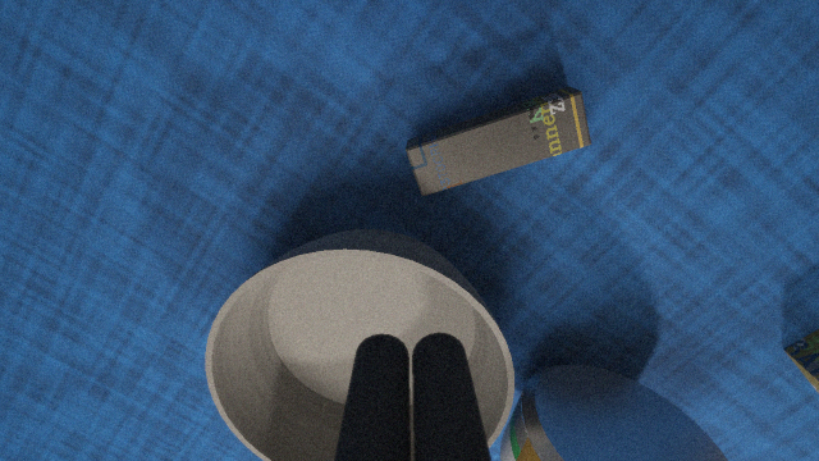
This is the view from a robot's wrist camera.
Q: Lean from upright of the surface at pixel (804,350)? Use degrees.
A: 0 degrees
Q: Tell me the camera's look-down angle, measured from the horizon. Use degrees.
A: 66 degrees
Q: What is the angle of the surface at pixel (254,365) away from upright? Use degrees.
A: 16 degrees
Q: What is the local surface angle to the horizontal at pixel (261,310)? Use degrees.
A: 72 degrees
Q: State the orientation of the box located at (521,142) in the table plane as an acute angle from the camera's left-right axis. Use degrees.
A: 19 degrees
